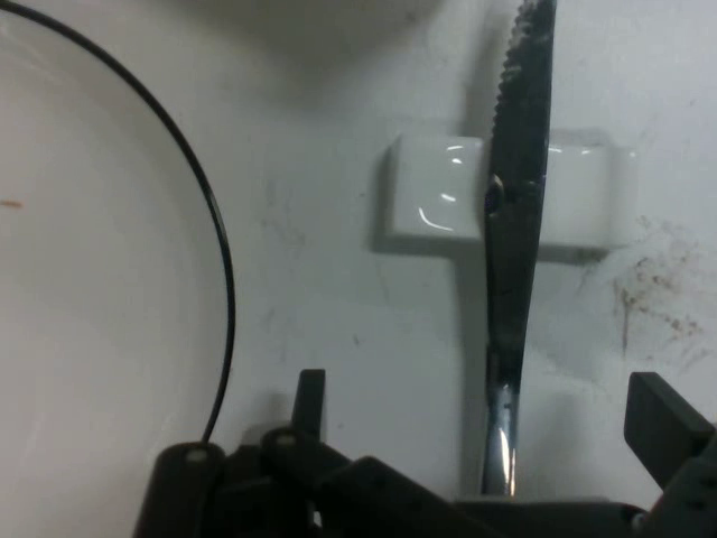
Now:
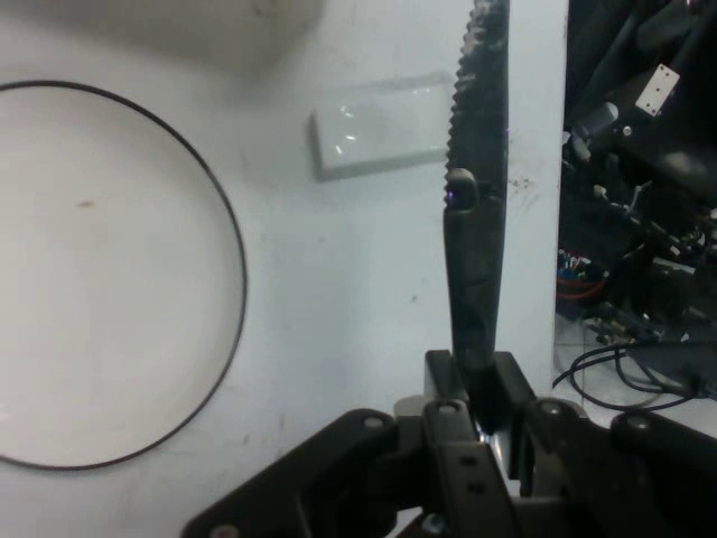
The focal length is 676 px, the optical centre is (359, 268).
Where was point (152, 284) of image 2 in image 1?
[81, 350]
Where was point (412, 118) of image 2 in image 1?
[549, 189]
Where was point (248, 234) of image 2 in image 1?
[248, 306]
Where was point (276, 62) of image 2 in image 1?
[355, 58]
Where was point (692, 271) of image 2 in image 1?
out of view
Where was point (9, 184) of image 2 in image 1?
out of view
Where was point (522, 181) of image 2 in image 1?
[687, 323]
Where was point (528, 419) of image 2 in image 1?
on the gripper
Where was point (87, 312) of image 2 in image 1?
out of view
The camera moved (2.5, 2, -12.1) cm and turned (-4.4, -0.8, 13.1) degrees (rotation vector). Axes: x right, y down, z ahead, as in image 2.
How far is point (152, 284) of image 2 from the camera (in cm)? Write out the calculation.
In image 1: (81, 350)
Lens distortion: small
With the camera's turn undone = (81, 350) rotated by (4.4, 0.8, -13.1) degrees = (114, 357)
Disparity in y = 357 - 284 = 73 px
Pixels from centre = 357 - 268 = 89 px
Depth = (focal length * move down - pixels from centre * move ahead) / disparity = (676 * 2 - 89 * (-12.1)) / 73 = (1352 - (-1076.9)) / 73 = 2428.9 / 73 = 33.3 cm
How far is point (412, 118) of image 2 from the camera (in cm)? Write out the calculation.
In image 1: (549, 189)
Lens distortion: small
With the camera's turn undone = (549, 189) rotated by (4.4, 0.8, -13.1) degrees = (533, 93)
Disparity in x = 533 - 412 = 121 px
Pixels from centre = 533 - 359 = 174 px
Depth = (focal length * move right - pixels from centre * move ahead) / disparity = (676 * 2.5 - 174 * (-12.1)) / 121 = (1690 - (-2105.4)) / 121 = 3795.4 / 121 = 31.4 cm
